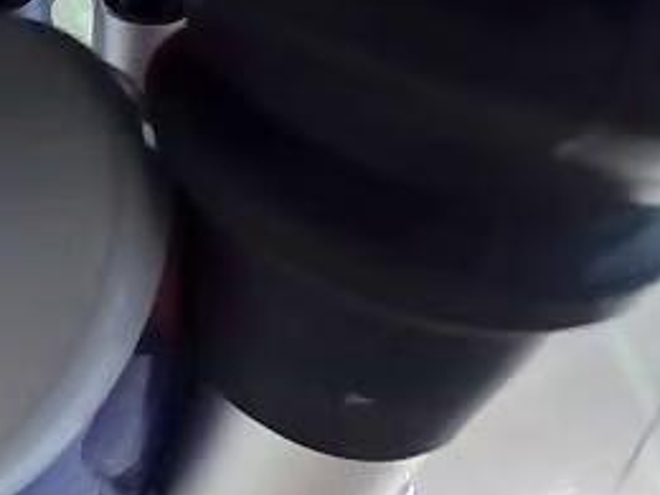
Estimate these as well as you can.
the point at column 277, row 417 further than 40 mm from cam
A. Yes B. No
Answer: A.
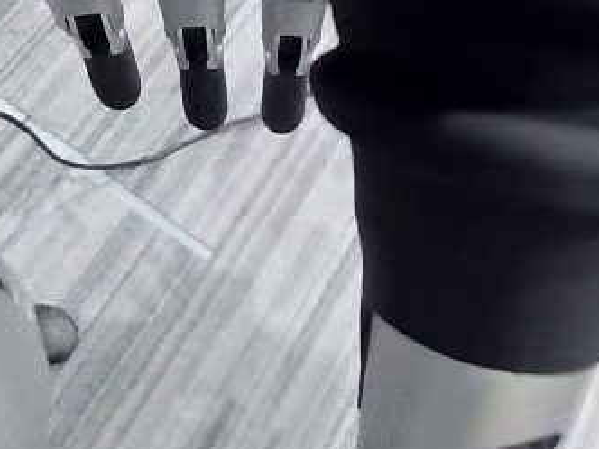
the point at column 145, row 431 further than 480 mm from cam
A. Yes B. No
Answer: A.
